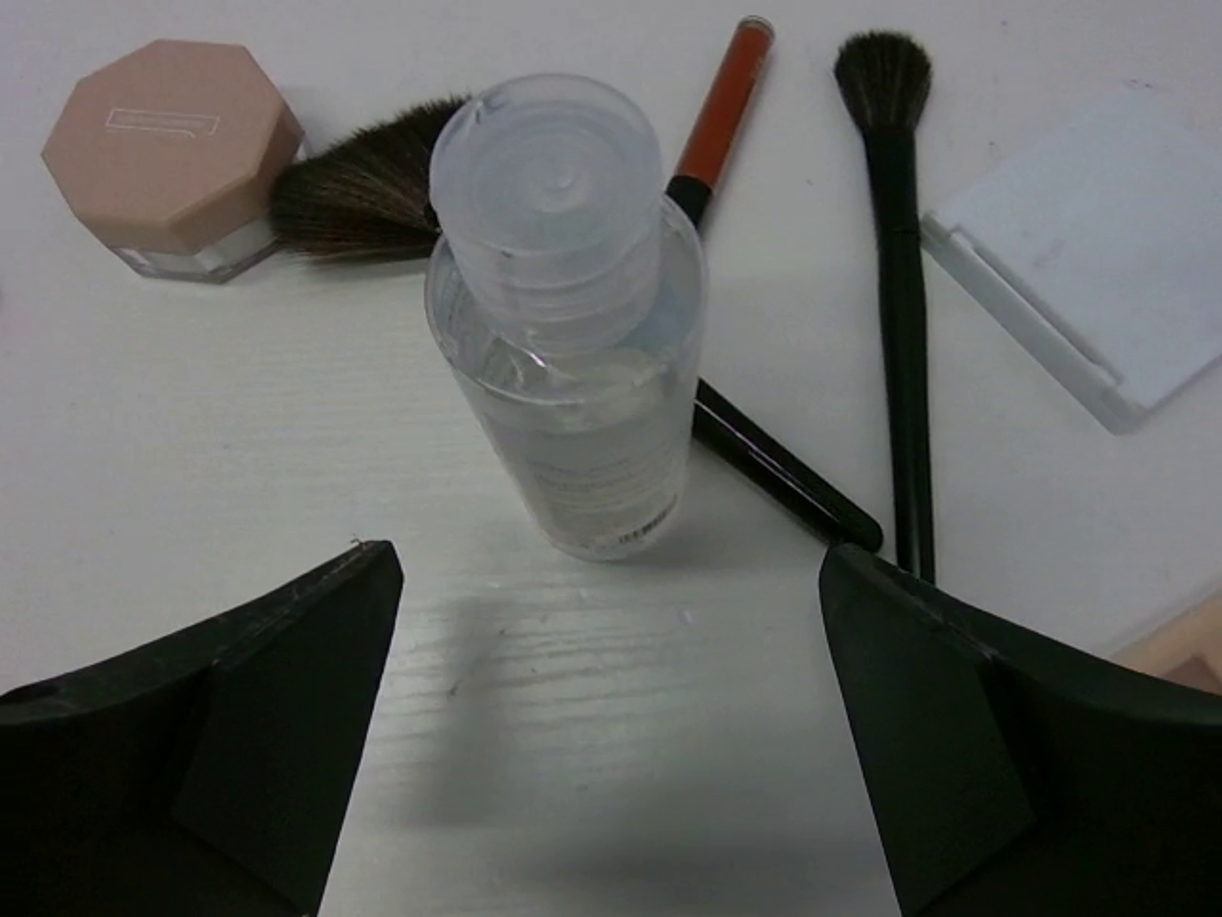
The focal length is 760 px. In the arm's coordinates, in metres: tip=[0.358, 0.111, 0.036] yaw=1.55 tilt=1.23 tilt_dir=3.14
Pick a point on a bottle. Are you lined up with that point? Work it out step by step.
Bottle: pixel (573, 363)
Going straight down, the gripper lands at: (612, 593)
Gap right in the image ≈ 0.000 m
Gap up in the image ≈ 0.012 m
Image right, in the arm's axes = (cos(yaw), sin(yaw)) = (cos(1.55), sin(1.55)) = (0.021, 1.000)
Image up, in the arm's axes = (-sin(yaw), cos(yaw)) = (-1.000, 0.021)
Move = gap right * image right + gap up * image up = 0.000 * (0.021, 1.000) + 0.012 * (-1.000, 0.021) = (-0.012, 0.000) m
Target = tip + move = (0.358, 0.111) + (-0.012, 0.000) = (0.346, 0.111) m
Distance to move = sqrt((-0.012)^2 + 0.000^2) = 0.012 m
Lined up (within 0.02 m)? 0.012 < 0.02, so yes
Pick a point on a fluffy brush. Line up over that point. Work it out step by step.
Fluffy brush: pixel (363, 182)
Going straight down, the gripper lands at: (612, 593)
Gap right in the image ≈ -0.067 m
Gap up in the image ≈ 0.111 m
Image right, in the arm's axes = (cos(yaw), sin(yaw)) = (cos(1.55), sin(1.55)) = (0.021, 1.000)
Image up, in the arm's axes = (-sin(yaw), cos(yaw)) = (-1.000, 0.021)
Move = gap right * image right + gap up * image up = -0.067 * (0.021, 1.000) + 0.111 * (-1.000, 0.021) = (-0.112, -0.065) m
Target = tip + move = (0.358, 0.111) + (-0.112, -0.065) = (0.246, 0.046) m
Distance to move = sqrt((-0.112)^2 + (-0.065)^2) = 0.129 m
Lined up before moving (within 0.02 m)? 0.129 >= 0.02, so no
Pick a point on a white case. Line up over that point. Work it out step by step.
White case: pixel (1089, 249)
Going straight down, the gripper lands at: (612, 593)
Gap right in the image ≈ 0.125 m
Gap up in the image ≈ 0.085 m
Image right, in the arm's axes = (cos(yaw), sin(yaw)) = (cos(1.55), sin(1.55)) = (0.021, 1.000)
Image up, in the arm's axes = (-sin(yaw), cos(yaw)) = (-1.000, 0.021)
Move = gap right * image right + gap up * image up = 0.125 * (0.021, 1.000) + 0.085 * (-1.000, 0.021) = (-0.082, 0.127) m
Target = tip + move = (0.358, 0.111) + (-0.082, 0.127) = (0.276, 0.238) m
Distance to move = sqrt((-0.082)^2 + 0.127^2) = 0.151 m
Lined up before moving (within 0.02 m)? 0.151 >= 0.02, so no
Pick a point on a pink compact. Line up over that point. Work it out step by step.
Pink compact: pixel (172, 153)
Going straight down, the gripper lands at: (612, 593)
Gap right in the image ≈ -0.115 m
Gap up in the image ≈ 0.112 m
Image right, in the arm's axes = (cos(yaw), sin(yaw)) = (cos(1.55), sin(1.55)) = (0.021, 1.000)
Image up, in the arm's axes = (-sin(yaw), cos(yaw)) = (-1.000, 0.021)
Move = gap right * image right + gap up * image up = -0.115 * (0.021, 1.000) + 0.112 * (-1.000, 0.021) = (-0.114, -0.113) m
Target = tip + move = (0.358, 0.111) + (-0.114, -0.113) = (0.244, -0.002) m
Distance to move = sqrt((-0.114)^2 + (-0.113)^2) = 0.161 m
Lined up before moving (within 0.02 m)? 0.161 >= 0.02, so no
